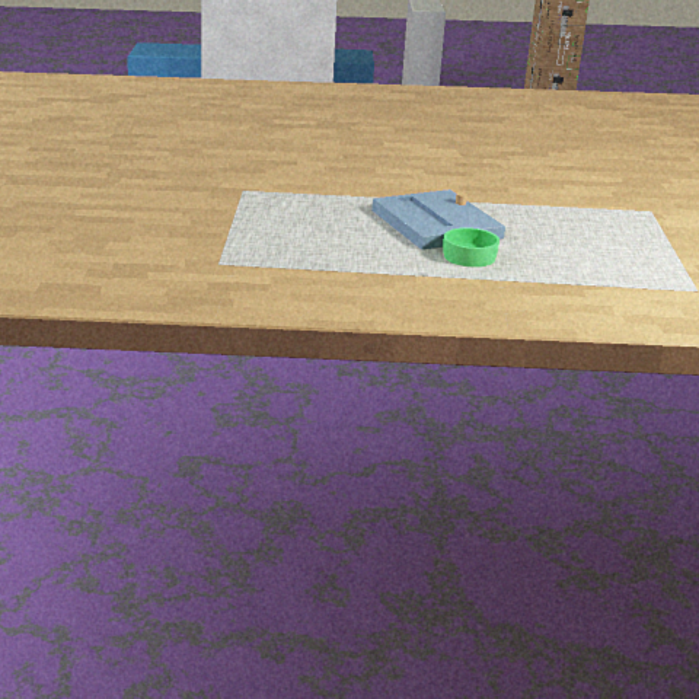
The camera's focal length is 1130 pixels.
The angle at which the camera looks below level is 28 deg.
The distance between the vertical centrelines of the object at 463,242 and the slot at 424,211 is 92 mm.
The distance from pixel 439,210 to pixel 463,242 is 68 mm.
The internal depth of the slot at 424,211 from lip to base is 4 mm.
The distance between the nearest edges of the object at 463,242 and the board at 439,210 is 4 mm.
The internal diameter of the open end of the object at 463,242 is 47 mm.
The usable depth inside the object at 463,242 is 15 mm.
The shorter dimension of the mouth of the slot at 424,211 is 18 mm.
